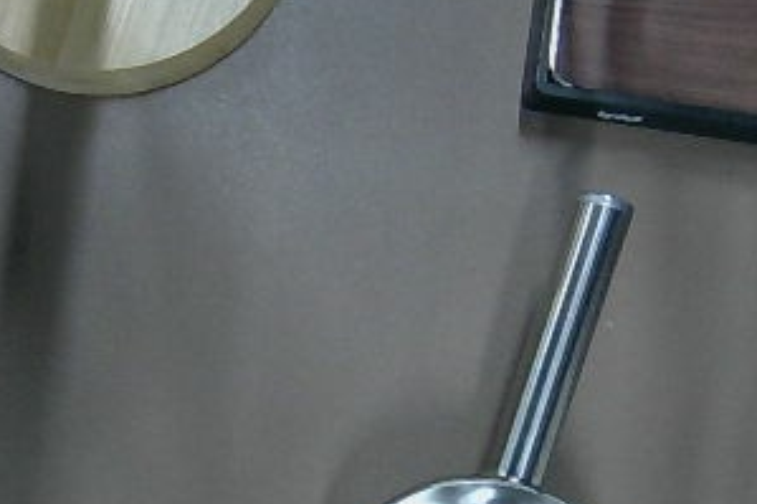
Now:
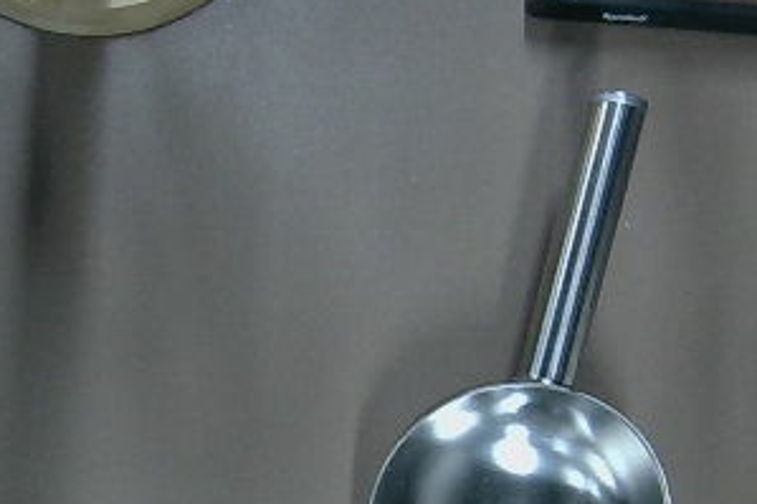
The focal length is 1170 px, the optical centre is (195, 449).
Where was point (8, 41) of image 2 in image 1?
[0, 94]
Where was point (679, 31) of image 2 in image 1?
[674, 134]
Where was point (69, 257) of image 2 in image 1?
[45, 314]
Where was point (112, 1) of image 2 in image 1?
[107, 62]
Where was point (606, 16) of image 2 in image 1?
[601, 114]
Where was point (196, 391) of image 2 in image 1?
[162, 459]
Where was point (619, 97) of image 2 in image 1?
[605, 200]
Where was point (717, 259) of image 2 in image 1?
[697, 365]
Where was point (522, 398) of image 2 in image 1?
[490, 493]
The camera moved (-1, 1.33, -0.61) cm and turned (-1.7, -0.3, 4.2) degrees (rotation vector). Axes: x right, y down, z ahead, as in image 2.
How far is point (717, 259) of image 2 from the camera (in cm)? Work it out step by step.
In image 1: (697, 365)
Lens distortion: small
With the camera's turn undone = (697, 365) rotated by (1.7, 0.3, -4.2) degrees = (697, 293)
Disparity in y = 293 - 259 = 34 px
Pixels from centre = 293 - 449 = -156 px
Depth = (focal length * move down - pixels from centre * move ahead) / disparity = (1170 * 1.33 - (-156) * (-0.61)) / 34 = (1556.1 - 95.16) / 34 = 1460.94 / 34 = 43.0 cm
